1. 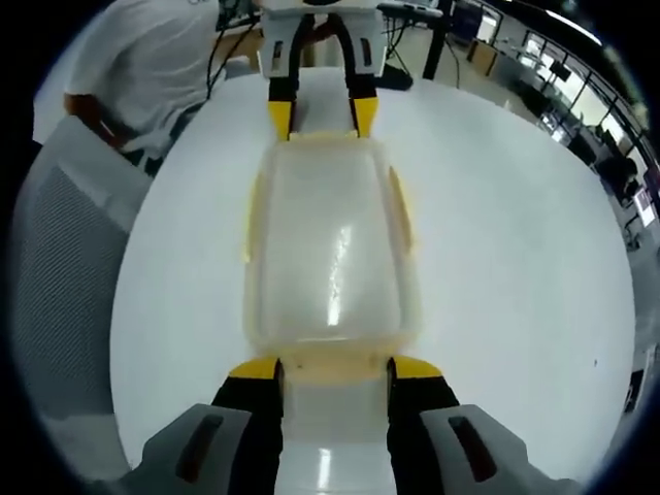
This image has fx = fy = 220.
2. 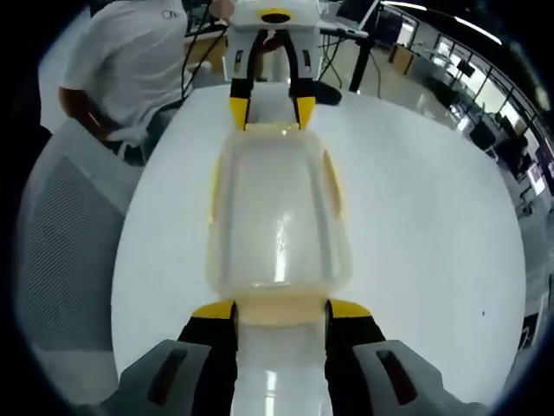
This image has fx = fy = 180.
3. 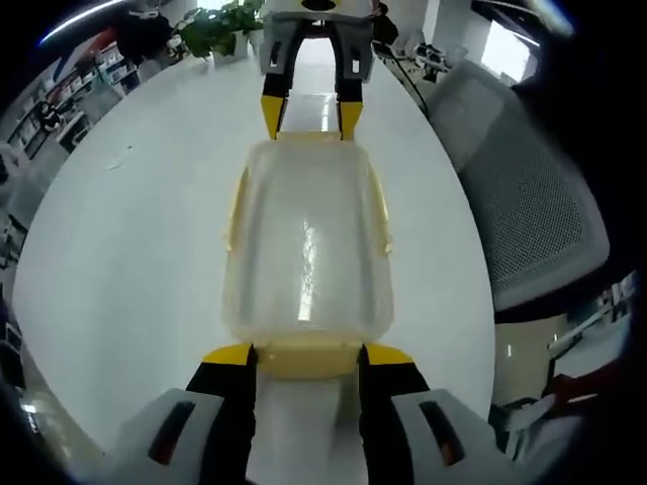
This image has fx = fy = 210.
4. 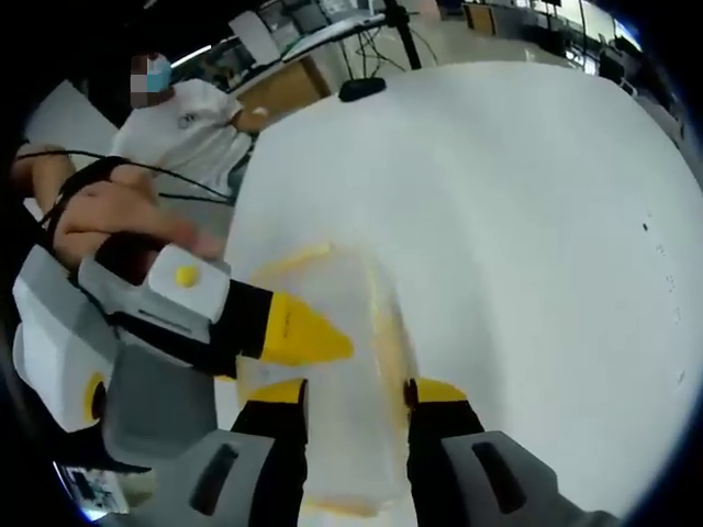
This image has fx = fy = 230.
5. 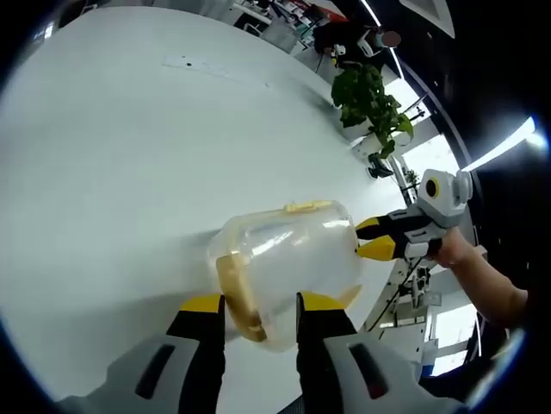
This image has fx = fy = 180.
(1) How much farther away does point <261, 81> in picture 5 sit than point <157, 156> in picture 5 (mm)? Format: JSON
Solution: {"result_mm": 211}
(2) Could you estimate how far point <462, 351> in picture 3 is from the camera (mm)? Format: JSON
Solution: {"result_mm": 149}
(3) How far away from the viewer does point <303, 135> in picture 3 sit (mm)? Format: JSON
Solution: {"result_mm": 186}
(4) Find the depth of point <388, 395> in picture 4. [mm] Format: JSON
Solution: {"result_mm": 171}
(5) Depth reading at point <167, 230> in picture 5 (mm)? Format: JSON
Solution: {"result_mm": 149}
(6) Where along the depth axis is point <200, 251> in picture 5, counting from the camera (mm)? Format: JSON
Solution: {"result_mm": 163}
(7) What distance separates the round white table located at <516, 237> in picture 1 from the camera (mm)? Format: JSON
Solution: {"result_mm": 159}
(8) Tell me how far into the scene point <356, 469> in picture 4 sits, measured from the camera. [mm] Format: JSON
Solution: {"result_mm": 150}
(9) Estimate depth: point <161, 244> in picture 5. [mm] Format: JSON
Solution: {"result_mm": 141}
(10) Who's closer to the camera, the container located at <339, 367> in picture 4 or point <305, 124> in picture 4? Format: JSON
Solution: {"result": "container located at <339, 367> in picture 4"}
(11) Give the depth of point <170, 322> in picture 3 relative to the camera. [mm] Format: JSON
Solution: {"result_mm": 153}
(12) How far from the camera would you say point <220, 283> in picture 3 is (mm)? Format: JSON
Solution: {"result_mm": 174}
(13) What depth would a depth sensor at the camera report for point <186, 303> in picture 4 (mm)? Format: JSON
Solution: {"result_mm": 65}
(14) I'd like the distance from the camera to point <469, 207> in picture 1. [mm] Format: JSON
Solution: {"result_mm": 168}
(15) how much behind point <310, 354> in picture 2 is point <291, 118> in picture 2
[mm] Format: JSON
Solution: {"result_mm": 134}
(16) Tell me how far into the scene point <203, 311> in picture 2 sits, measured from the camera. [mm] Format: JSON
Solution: {"result_mm": 84}
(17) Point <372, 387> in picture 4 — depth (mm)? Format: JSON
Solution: {"result_mm": 178}
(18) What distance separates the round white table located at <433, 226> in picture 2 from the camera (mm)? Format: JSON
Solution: {"result_mm": 198}
